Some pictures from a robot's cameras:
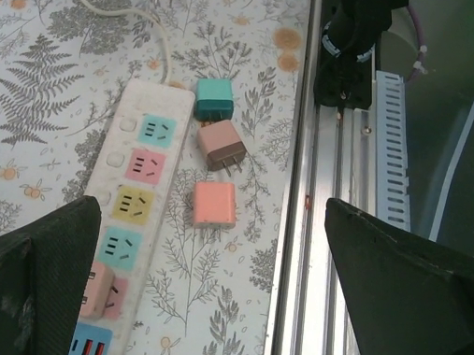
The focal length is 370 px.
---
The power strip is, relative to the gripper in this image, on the left.
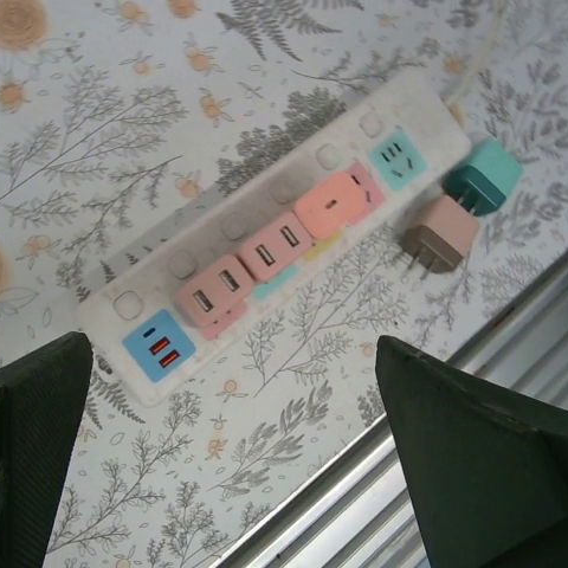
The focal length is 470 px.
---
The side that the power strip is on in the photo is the left.
